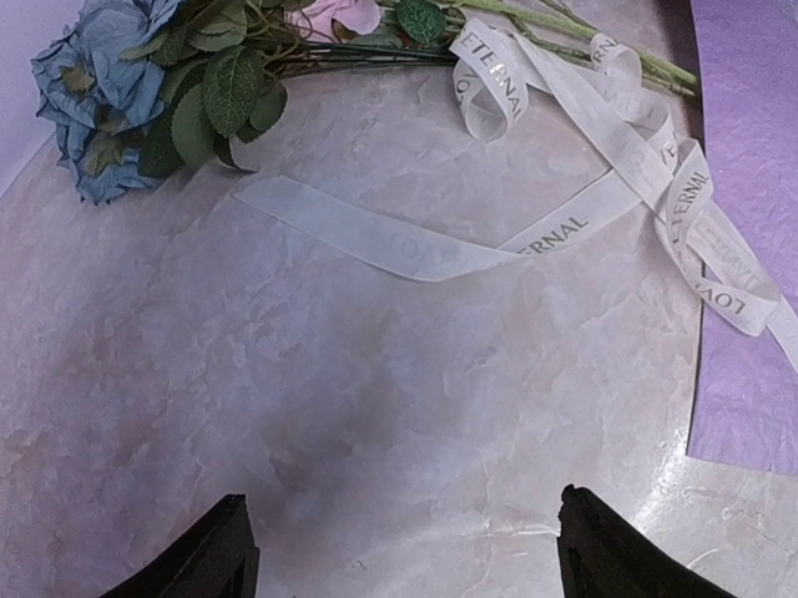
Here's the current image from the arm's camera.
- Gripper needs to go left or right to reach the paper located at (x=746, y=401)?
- right
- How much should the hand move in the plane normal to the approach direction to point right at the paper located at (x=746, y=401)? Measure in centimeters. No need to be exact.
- Shift 18 centimeters right and 4 centimeters down.
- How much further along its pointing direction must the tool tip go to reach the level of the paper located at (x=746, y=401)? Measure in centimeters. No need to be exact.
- Around 7 centimeters forward.
